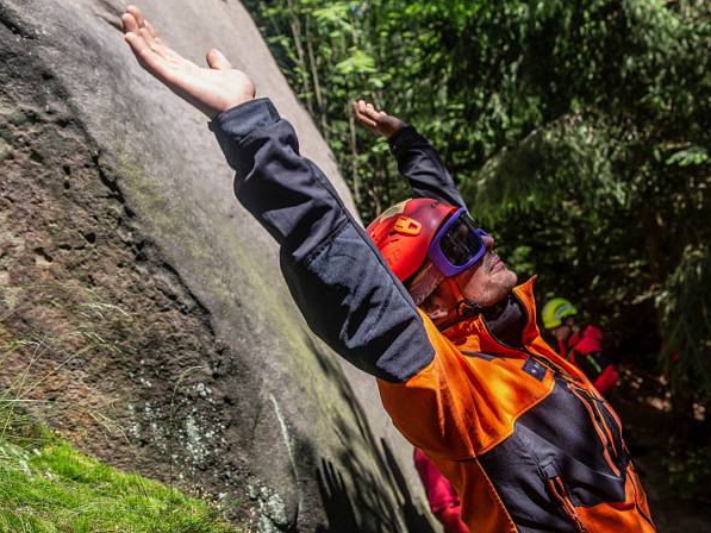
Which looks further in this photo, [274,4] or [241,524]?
[274,4]

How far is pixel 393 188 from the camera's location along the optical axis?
1198 centimetres

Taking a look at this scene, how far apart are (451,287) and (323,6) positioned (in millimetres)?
10081

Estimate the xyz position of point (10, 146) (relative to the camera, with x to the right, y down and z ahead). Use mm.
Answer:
(-1208, -420, 2471)

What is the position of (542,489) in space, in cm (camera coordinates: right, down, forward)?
(57, 68, 210)

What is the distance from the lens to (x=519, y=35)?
8666 mm

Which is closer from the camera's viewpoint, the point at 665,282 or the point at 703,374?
the point at 703,374

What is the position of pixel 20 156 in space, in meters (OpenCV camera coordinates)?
(-1.18, -0.39, 2.48)

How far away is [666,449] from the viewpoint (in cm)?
926

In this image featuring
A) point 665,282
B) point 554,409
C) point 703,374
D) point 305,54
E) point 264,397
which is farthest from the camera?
point 305,54

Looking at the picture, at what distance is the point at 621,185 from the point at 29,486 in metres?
7.46

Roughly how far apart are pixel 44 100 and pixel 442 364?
5.62 ft

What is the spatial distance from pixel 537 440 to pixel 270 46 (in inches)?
447

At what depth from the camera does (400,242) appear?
92.5 inches

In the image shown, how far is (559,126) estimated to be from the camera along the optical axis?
8002mm

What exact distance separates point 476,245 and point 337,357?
169cm

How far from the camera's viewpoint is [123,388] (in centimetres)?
252

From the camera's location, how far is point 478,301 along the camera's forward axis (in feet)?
7.96

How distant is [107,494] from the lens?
7.29 feet

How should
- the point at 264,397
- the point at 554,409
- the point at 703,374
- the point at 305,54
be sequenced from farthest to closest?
the point at 305,54 → the point at 703,374 → the point at 264,397 → the point at 554,409

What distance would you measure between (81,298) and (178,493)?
77 centimetres

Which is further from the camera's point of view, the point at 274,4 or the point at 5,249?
the point at 274,4

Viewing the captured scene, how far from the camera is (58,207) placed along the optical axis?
2.52m
